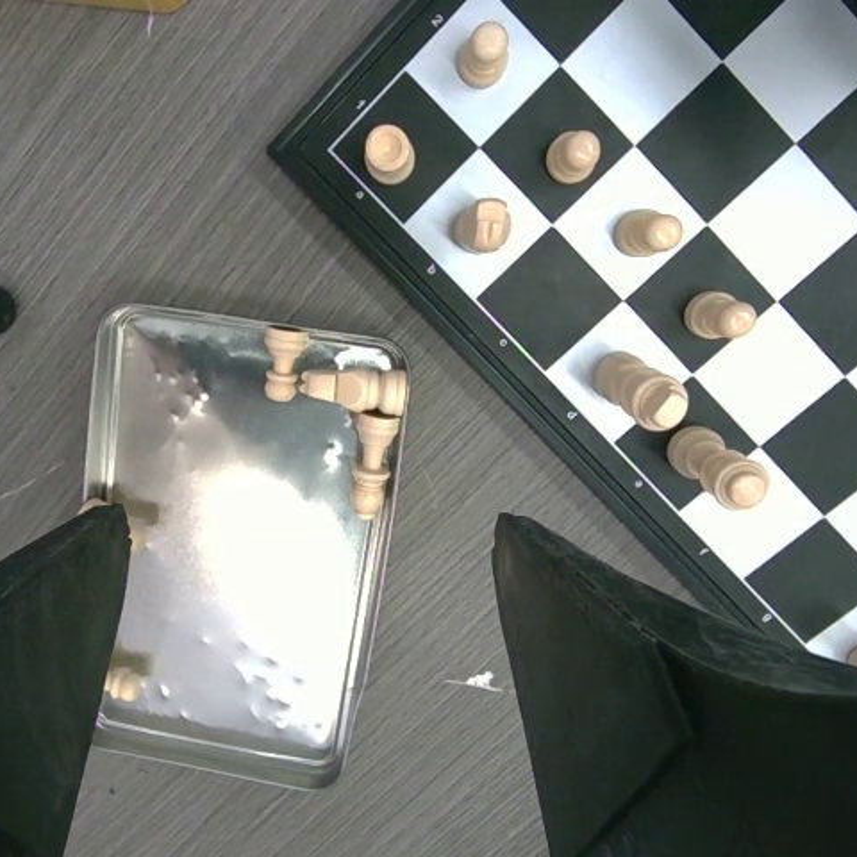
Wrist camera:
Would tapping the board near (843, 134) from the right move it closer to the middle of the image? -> Yes
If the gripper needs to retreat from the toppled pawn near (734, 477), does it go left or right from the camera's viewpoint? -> Left
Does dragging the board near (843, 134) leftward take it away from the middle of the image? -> No
